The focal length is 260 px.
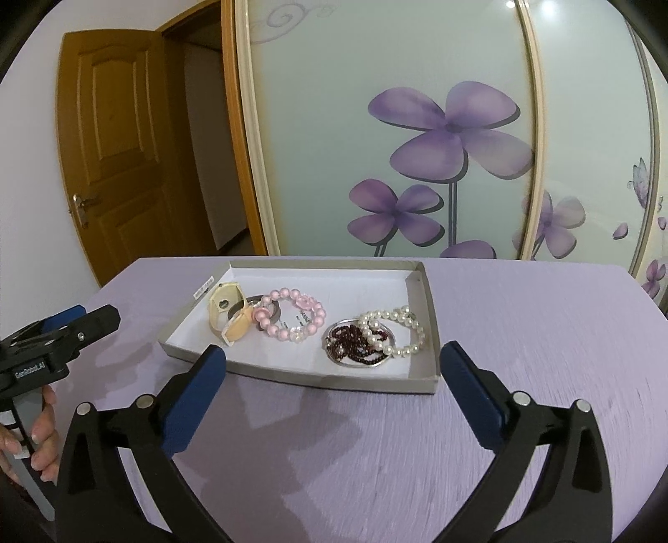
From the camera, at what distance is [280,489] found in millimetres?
132

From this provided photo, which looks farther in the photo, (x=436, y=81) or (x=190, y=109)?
(x=190, y=109)

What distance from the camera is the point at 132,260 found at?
1112mm

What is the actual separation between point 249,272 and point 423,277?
0.256 meters

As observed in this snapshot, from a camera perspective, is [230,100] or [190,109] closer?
[230,100]

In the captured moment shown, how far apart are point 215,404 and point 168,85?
193.4 cm

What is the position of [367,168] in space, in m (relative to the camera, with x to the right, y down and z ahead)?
(0.090, -0.274, 0.643)

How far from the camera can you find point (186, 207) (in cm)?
154.7

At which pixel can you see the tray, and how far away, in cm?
(422, 378), 17.8 cm

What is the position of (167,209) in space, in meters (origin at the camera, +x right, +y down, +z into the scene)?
(-1.058, -0.392, 1.356)

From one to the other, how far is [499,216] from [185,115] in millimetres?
1977

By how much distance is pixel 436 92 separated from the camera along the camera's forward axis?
0.496 meters

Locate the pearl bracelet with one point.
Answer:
[397, 330]

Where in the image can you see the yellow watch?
[228,311]

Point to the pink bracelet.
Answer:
(292, 318)

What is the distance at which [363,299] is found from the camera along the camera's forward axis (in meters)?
0.315

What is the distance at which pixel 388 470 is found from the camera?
5.48 inches

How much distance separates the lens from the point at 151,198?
1.217 metres

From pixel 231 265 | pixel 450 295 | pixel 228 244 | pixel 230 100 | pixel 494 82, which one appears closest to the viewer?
pixel 450 295

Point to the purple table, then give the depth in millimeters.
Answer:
(522, 334), 226 millimeters

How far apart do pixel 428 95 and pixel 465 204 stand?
1.041ft

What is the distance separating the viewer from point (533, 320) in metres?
0.240
